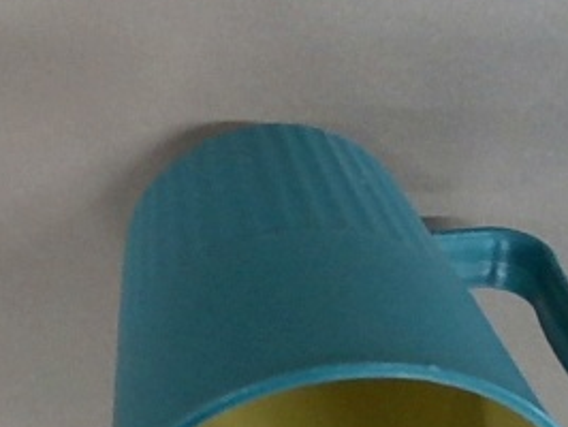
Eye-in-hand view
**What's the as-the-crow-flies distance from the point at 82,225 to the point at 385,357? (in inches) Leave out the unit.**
5

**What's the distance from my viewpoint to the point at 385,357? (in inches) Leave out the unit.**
5

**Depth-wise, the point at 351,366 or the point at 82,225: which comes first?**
point at 351,366

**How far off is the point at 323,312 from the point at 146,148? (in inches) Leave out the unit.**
4

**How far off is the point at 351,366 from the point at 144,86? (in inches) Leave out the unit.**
5

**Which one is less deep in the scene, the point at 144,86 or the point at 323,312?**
point at 323,312

